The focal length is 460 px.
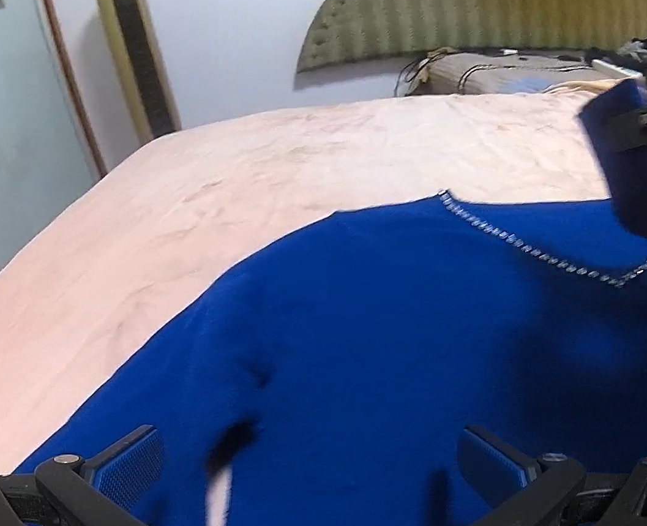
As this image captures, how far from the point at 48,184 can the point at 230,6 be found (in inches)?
30.17

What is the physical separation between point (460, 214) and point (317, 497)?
24.5 cm

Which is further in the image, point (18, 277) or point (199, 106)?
point (199, 106)

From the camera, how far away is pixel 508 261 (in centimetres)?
28.6

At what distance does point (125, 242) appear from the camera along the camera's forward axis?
1.354ft

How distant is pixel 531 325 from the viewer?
23.2 cm

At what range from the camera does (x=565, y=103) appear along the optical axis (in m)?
0.63

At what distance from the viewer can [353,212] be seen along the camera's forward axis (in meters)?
0.36

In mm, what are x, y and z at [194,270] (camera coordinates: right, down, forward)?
(-98, 5, 342)

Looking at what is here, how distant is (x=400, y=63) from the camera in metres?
1.40

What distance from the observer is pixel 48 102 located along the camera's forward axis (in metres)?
1.16

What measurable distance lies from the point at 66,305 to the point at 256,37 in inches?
49.08

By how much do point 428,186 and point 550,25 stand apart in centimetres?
139.6

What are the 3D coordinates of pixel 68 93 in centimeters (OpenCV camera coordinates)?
(-83.0, -58.8, 128.0)

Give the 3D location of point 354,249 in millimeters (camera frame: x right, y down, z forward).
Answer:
(22, -10, 320)

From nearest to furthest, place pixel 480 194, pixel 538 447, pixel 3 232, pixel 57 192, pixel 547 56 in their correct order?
pixel 538 447 → pixel 480 194 → pixel 3 232 → pixel 57 192 → pixel 547 56

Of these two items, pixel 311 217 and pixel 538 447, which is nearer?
pixel 538 447

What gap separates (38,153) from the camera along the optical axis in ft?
3.57

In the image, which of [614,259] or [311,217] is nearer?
[614,259]

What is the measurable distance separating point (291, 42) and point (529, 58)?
0.75 m

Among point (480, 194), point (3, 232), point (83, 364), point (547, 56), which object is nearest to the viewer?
point (83, 364)

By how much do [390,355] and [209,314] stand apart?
0.335 feet

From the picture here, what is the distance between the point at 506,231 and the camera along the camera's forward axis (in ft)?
1.04
